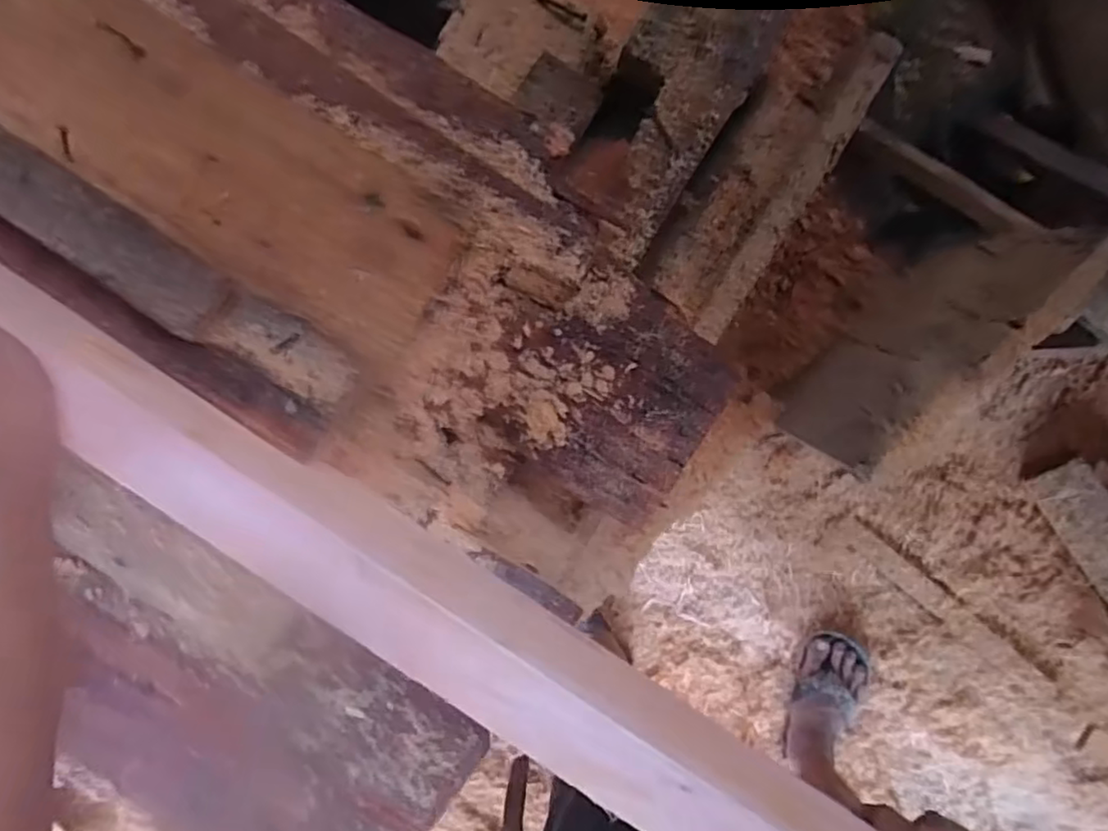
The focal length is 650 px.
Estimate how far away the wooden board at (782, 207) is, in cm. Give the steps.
Edge pixels: (890, 37), (702, 336)
Physical size: about 29.2 cm
Size in pixels = sqrt((890 - 702)^2 + (336 - 37)^2) = 353 px
Distance from the camera = focal length * physical size / size in pixels = 650 * 29.2 / 353 = 53.8 cm
